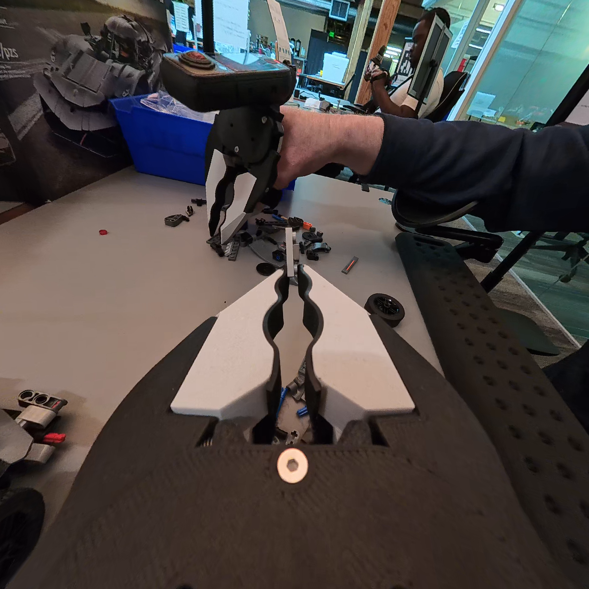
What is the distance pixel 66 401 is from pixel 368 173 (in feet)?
1.206

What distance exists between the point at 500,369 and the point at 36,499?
338 mm

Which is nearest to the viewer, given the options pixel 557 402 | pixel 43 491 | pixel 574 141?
pixel 43 491

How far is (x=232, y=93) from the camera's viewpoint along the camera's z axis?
0.641 ft

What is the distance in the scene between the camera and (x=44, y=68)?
0.285 metres

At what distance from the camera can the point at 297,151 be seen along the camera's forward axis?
0.920 ft

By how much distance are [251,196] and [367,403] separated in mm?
259

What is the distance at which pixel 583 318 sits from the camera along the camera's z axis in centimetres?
172.8

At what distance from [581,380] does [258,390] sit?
358mm

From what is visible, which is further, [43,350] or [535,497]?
[43,350]

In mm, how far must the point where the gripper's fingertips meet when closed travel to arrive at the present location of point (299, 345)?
105

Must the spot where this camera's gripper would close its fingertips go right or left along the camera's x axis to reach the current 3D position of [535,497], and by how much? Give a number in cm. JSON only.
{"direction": "right", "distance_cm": 15.6}

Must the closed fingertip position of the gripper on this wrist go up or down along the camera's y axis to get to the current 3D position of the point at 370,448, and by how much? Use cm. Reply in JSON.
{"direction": "down", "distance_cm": 4.8}

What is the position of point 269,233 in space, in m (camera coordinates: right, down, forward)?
(-0.038, -0.092, 0.372)

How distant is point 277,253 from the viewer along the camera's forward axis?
1.048 feet

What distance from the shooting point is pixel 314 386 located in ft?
0.229

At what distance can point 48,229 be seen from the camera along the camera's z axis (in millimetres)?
287

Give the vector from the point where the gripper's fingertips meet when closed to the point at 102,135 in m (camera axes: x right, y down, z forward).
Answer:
(-0.296, -0.230, 0.230)

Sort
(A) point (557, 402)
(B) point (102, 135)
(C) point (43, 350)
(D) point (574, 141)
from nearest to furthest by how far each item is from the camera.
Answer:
(C) point (43, 350) < (A) point (557, 402) < (D) point (574, 141) < (B) point (102, 135)

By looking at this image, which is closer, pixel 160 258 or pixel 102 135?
pixel 160 258

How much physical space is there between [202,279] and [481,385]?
289 mm

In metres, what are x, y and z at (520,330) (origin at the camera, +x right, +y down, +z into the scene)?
(0.419, 0.067, 0.459)

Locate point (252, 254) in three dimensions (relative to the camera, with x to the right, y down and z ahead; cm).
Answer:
(-5.6, -5.3, 32.7)

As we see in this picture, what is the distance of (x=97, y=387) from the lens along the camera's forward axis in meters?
0.176

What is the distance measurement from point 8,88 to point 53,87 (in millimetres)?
54

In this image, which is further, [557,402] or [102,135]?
[102,135]

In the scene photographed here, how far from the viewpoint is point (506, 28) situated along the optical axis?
9.007 feet
